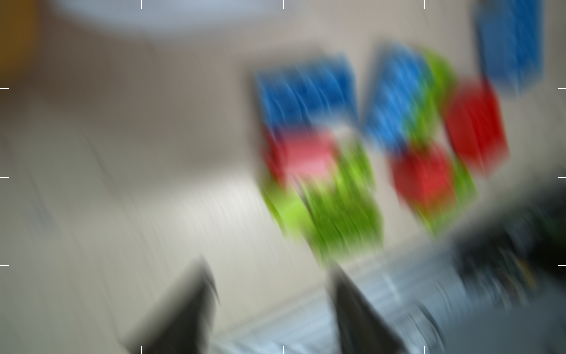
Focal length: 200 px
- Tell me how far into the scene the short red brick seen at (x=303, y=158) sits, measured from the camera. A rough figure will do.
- 13 cm
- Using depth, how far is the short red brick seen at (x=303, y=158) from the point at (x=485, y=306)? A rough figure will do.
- 40 cm
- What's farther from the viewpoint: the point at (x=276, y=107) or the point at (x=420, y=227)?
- the point at (x=420, y=227)
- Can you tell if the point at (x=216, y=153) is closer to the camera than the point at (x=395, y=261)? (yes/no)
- yes
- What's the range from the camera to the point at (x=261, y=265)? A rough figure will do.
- 19 cm
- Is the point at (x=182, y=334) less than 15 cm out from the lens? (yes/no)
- yes
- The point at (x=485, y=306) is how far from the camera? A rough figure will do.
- 30 cm
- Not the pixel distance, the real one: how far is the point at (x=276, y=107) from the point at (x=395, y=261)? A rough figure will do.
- 22 cm
